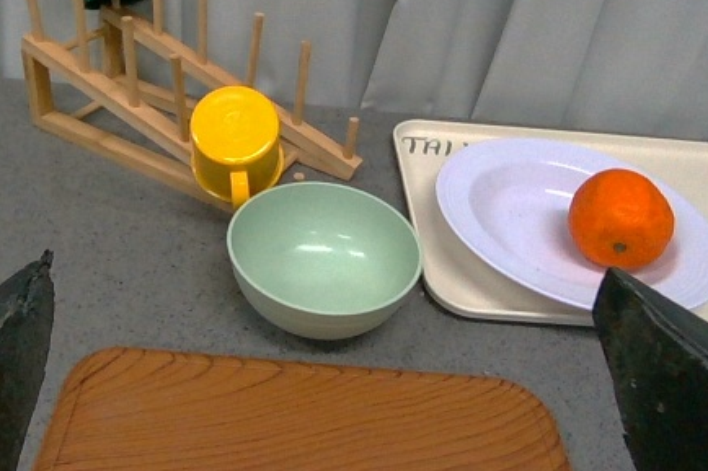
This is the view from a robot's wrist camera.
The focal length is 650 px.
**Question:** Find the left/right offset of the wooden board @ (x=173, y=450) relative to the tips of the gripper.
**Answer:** 2.3 inches to the left

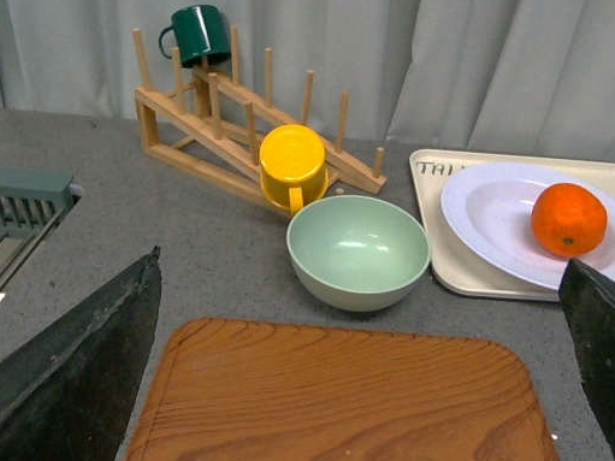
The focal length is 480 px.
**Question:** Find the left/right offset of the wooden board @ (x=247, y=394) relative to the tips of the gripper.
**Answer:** 2.4 inches to the left

